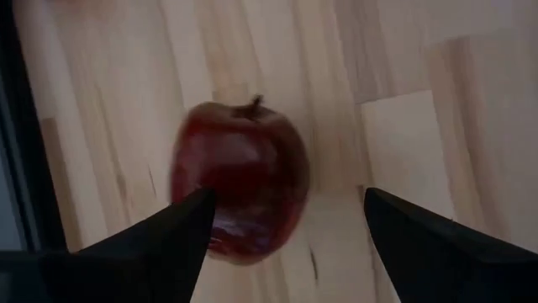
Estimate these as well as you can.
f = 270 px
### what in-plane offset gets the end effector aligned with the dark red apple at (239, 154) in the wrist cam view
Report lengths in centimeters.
left by 2.3 and up by 1.6

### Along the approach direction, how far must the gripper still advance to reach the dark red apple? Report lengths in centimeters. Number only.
1.1

